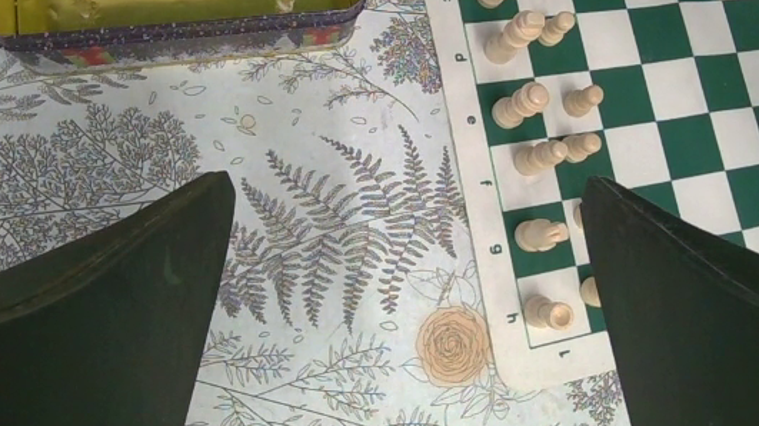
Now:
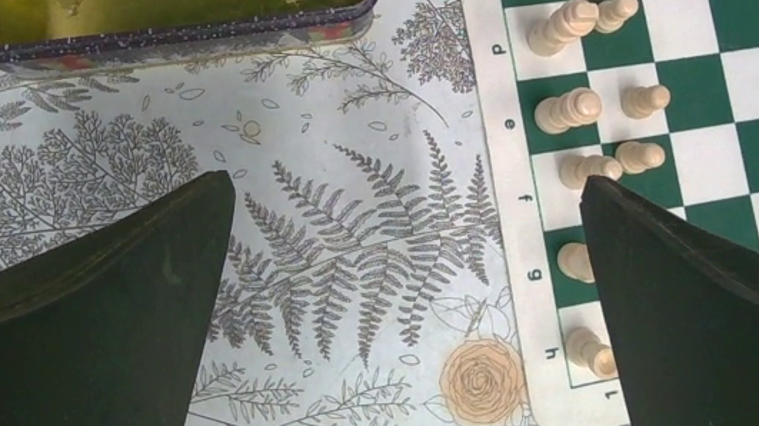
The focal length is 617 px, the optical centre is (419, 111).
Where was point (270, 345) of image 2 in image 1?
[264, 314]
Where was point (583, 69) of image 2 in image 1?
[531, 75]
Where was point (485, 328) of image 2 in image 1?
[454, 296]
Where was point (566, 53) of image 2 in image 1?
[517, 61]
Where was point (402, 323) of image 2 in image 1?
[382, 293]
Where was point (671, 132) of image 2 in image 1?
[604, 128]
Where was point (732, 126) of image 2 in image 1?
[654, 124]
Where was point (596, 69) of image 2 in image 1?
[542, 75]
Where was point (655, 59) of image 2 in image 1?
[589, 68]
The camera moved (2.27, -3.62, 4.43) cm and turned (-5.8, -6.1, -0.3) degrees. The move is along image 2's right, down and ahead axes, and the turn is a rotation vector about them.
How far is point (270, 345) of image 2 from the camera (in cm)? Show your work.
Same point in image 1: (264, 314)
Lens distortion: small
Without the rotation = (264, 314) rotated by (5.8, 6.1, 0.3) degrees = (335, 243)
Disparity in y = 243 - 345 = -102 px
Pixels from centre = 243 - 111 = 132 px
Depth = (focal length * move down - pixels from centre * move ahead) / disparity = (617 * (-3.62) - 132 * 4.43) / (-102) = (-2233.54 - 584.76) / (-102) = -2818.3 / (-102) = 27.6 cm
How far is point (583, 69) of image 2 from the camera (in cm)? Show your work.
Same point in image 1: (531, 75)
Lens distortion: small
Without the rotation = (531, 75) rotated by (5.8, 6.1, 0.3) degrees = (603, 11)
Disparity in y = 11 - 69 = -58 px
Pixels from centre = 11 - 111 = -100 px
Depth = (focal length * move down - pixels from centre * move ahead) / disparity = (617 * (-3.62) - (-100) * 4.43) / (-58) = (-2233.54 - (-443)) / (-58) = -1790.54 / (-58) = 30.9 cm
